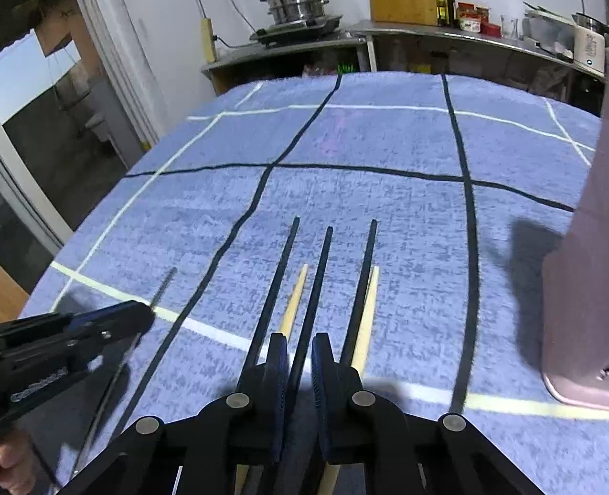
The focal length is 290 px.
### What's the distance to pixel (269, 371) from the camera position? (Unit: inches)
3.4 inches

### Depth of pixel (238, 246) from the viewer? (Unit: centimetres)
20.1 centimetres

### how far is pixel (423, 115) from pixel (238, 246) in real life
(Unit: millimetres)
248 millimetres

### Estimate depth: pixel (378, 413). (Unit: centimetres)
6.8 centimetres

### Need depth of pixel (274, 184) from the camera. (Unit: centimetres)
24.2 centimetres

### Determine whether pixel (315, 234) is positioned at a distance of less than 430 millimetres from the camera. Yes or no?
yes

